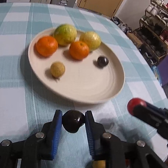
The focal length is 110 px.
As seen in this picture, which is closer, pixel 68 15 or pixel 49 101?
pixel 49 101

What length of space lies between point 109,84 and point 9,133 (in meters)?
0.212

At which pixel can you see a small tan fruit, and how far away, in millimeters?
(58, 69), 189 millimeters

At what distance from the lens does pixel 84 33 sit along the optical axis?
25.8cm

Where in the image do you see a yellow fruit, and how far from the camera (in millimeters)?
[98, 167], 126 millimeters

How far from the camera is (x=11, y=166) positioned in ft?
0.152

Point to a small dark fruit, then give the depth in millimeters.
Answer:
[102, 61], 261 millimeters

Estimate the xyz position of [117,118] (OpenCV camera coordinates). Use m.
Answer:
(0.069, 0.069, 0.216)

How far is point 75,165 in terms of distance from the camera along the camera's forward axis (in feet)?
0.445

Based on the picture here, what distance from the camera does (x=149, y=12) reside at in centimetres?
133.5

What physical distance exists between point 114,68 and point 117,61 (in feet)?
0.071

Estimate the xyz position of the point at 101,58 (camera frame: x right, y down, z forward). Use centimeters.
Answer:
(4.2, -6.0, 26.2)

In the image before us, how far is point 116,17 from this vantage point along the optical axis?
227.8cm

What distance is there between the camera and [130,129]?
0.693 ft

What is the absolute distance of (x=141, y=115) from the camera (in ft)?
0.476

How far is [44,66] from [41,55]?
0.029 metres

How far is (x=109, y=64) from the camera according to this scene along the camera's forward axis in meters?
0.288

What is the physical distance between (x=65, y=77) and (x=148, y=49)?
183.2 centimetres

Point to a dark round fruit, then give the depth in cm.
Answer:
(73, 121), 12.2 cm

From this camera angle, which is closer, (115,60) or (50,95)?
(50,95)

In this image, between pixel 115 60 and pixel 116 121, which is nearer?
pixel 116 121
